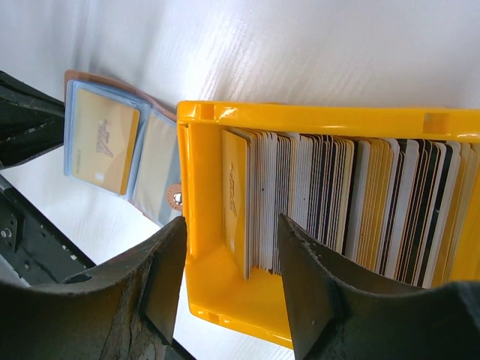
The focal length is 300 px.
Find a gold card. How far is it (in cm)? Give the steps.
Position in the image: (106, 125)
Endpoints: (73, 136), (133, 147)
Span in the image = sqrt((133 - 73)**2 + (147 - 136)**2) = 61 px
True span ~ 5.5 cm
Depth = focal length * true span / span in the image = 300 * 5.5 / 61 = 27.0 cm
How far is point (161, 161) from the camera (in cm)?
24.3
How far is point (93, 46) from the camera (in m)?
0.26
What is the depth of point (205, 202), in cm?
19.3
